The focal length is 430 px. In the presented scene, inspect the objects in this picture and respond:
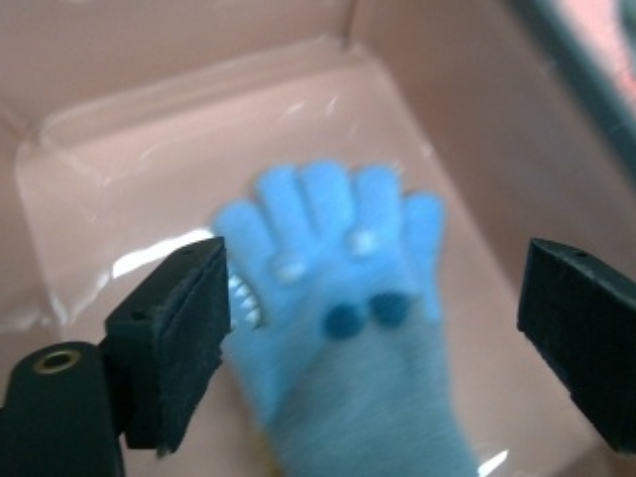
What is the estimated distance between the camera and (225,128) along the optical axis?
8.03 inches

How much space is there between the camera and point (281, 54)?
21.3 centimetres

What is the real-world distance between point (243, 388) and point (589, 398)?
0.128 meters

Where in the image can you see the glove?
(344,328)

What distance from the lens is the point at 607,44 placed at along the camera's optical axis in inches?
7.23

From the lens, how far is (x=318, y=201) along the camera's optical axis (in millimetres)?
185

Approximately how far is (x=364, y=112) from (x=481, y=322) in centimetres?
11.4

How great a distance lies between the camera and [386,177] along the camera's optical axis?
7.53 inches

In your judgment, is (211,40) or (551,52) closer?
(551,52)

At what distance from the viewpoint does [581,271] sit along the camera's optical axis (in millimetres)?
79

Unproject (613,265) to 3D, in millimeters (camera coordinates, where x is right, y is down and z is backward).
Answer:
(97, 9, -136)

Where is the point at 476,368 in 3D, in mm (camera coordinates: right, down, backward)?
(68, 56, -181)

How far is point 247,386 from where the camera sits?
0.160m

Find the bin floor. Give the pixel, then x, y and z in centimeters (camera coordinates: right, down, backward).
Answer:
[96, 179], at (-9.7, -2.6, -19.3)

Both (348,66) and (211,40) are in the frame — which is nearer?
(211,40)

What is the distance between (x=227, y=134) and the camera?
0.203m

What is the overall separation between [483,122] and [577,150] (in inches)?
1.73

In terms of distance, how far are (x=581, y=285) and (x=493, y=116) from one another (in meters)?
0.105

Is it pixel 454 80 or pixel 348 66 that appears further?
pixel 348 66
